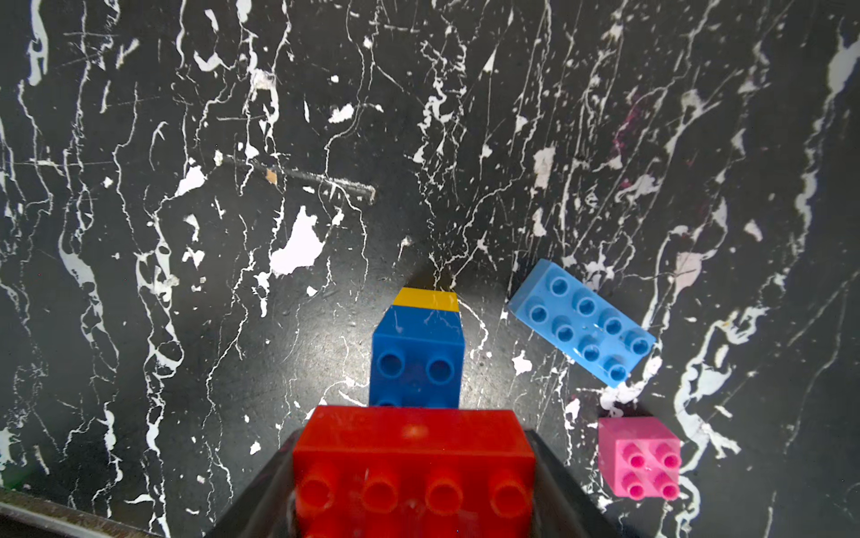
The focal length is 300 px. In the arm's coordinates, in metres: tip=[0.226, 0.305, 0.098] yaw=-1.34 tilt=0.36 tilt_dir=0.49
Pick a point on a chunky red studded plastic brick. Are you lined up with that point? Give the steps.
Chunky red studded plastic brick: at (414, 438)
Where the gripper would land: (420, 443)
Error right in the image ≈ -0.001 m
Error up in the image ≈ 0.010 m
Image right, in the arm's axes = (cos(yaw), sin(yaw)) = (cos(-1.34), sin(-1.34)) = (0.229, -0.973)
Image up, in the arm's axes = (-sin(yaw), cos(yaw)) = (0.973, 0.229)
Move = error right × image right + error up × image up = -0.001 × (0.229, -0.973) + 0.010 × (0.973, 0.229) = (0.010, 0.003) m
Target = tip + move = (0.226, 0.305) + (0.010, 0.003) = (0.236, 0.308) m
Length of the move = √(0.010² + 0.003²) = 0.010 m
Lined up (within 0.02 m)? 0.010 < 0.02, so yes
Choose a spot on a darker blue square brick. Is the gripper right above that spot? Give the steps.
Darker blue square brick: at (416, 353)
Where the gripper would land: (420, 443)
Error right in the image ≈ -0.003 m
Error up in the image ≈ 0.023 m
Image right, in the arm's axes = (cos(yaw), sin(yaw)) = (cos(-1.34), sin(-1.34)) = (0.229, -0.973)
Image up, in the arm's axes = (-sin(yaw), cos(yaw)) = (0.973, 0.229)
Move = error right × image right + error up × image up = -0.003 × (0.229, -0.973) + 0.023 × (0.973, 0.229) = (0.022, 0.008) m
Target = tip + move = (0.226, 0.305) + (0.022, 0.008) = (0.248, 0.313) m
Length of the move = √(0.022² + 0.008²) = 0.023 m
Lined up (within 0.02 m)? 0.023 ≥ 0.02, so no
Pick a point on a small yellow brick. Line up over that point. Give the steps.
Small yellow brick: at (425, 298)
Where the gripper would land: (420, 443)
Error right in the image ≈ -0.004 m
Error up in the image ≈ 0.032 m
Image right, in the arm's axes = (cos(yaw), sin(yaw)) = (cos(-1.34), sin(-1.34)) = (0.229, -0.973)
Image up, in the arm's axes = (-sin(yaw), cos(yaw)) = (0.973, 0.229)
Move = error right × image right + error up × image up = -0.004 × (0.229, -0.973) + 0.032 × (0.973, 0.229) = (0.030, 0.011) m
Target = tip + move = (0.226, 0.305) + (0.030, 0.011) = (0.256, 0.316) m
Length of the move = √(0.030² + 0.011²) = 0.032 m
Lined up before moving (within 0.02 m)? 0.032 ≥ 0.02, so no
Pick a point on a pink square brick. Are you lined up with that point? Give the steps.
Pink square brick: at (639, 453)
Where the gripper would land: (420, 443)
Error right in the image ≈ 0.109 m
Error up in the image ≈ -0.041 m
Image right, in the arm's axes = (cos(yaw), sin(yaw)) = (cos(-1.34), sin(-1.34)) = (0.229, -0.973)
Image up, in the arm's axes = (-sin(yaw), cos(yaw)) = (0.973, 0.229)
Move = error right × image right + error up × image up = 0.109 × (0.229, -0.973) + (-0.041) × (0.973, 0.229) = (-0.015, -0.115) m
Target = tip + move = (0.226, 0.305) + (-0.015, -0.115) = (0.211, 0.190) m
Length of the move = √((-0.015)² + (-0.115)²) = 0.116 m
Lined up (within 0.02 m)? 0.116 ≥ 0.02, so no
